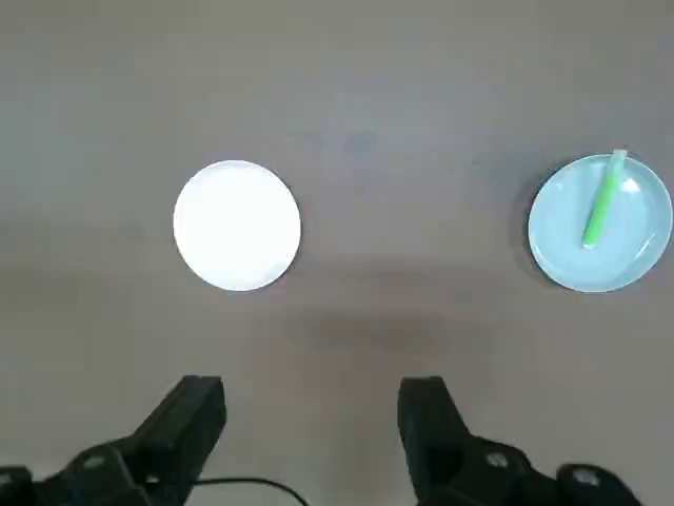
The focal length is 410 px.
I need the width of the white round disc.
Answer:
0.185 m.
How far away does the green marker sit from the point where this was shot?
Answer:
0.533 m.
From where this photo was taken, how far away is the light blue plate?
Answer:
0.550 m.
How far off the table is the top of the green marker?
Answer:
0.023 m.
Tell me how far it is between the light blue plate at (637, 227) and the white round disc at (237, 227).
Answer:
0.555 m.
